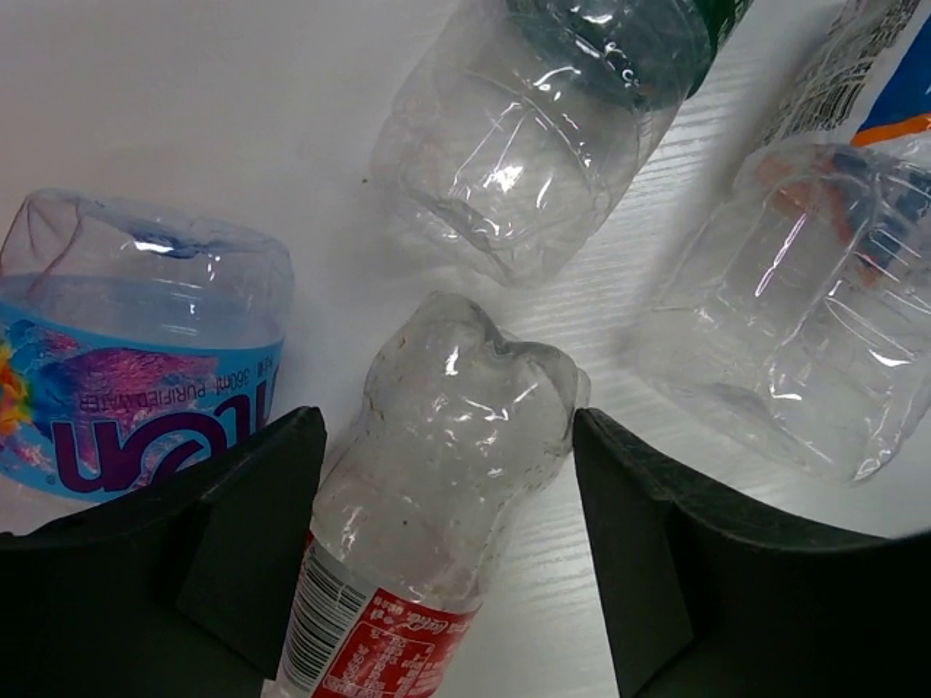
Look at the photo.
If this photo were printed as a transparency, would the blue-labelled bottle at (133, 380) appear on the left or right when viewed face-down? right
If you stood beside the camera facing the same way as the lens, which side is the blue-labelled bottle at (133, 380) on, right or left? left
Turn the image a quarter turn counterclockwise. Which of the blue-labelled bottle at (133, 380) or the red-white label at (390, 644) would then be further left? the blue-labelled bottle
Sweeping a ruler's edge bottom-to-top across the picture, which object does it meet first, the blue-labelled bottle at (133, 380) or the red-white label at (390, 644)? the red-white label
